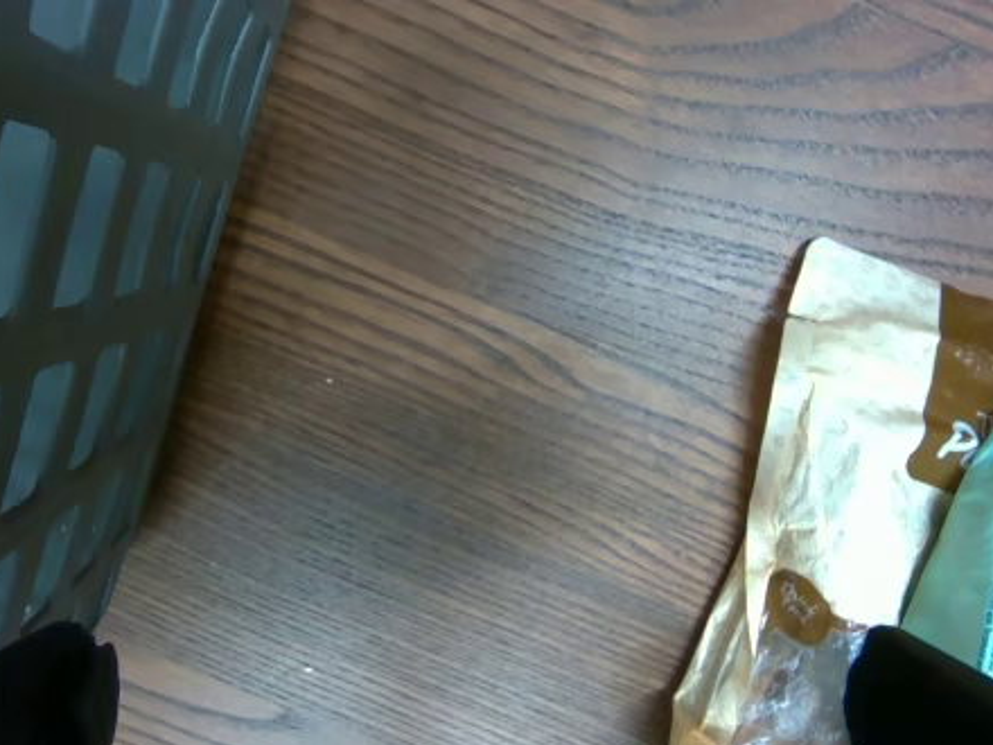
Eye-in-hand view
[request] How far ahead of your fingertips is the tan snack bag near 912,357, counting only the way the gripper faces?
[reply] Projected onto the approach axis, the distance from the fingertips to the tan snack bag near 912,357 comes to 12.9 cm.
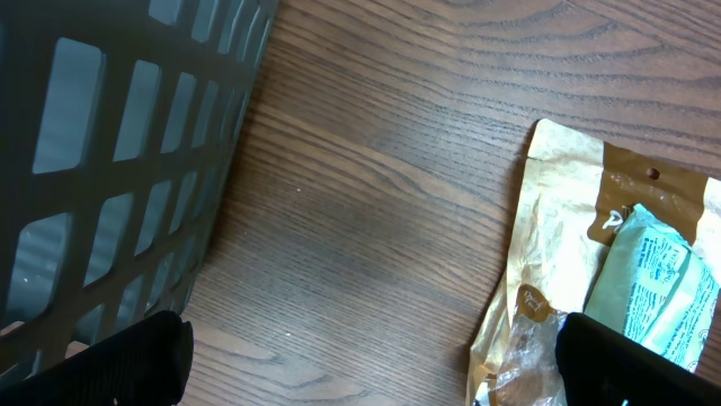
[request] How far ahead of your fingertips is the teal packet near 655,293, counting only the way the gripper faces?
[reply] Projected onto the approach axis, the distance from the fingertips to the teal packet near 655,293 comes to 8.2 cm.
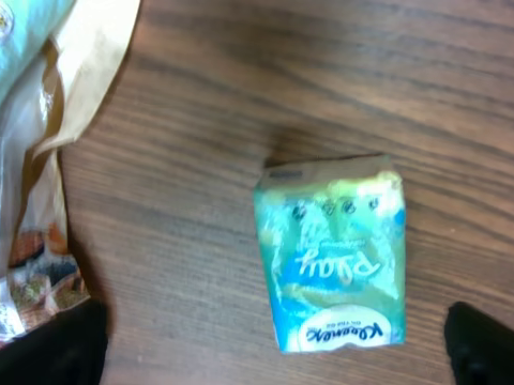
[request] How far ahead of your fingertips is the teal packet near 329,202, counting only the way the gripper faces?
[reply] Projected onto the approach axis, the distance from the fingertips to the teal packet near 329,202 comes to 2.2 cm.
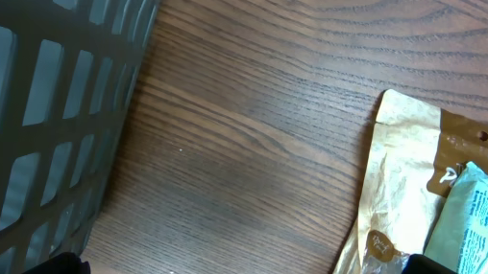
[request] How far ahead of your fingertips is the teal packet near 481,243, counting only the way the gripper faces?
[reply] Projected onto the approach axis, the distance from the fingertips to the teal packet near 481,243 comes to 8.0 cm.
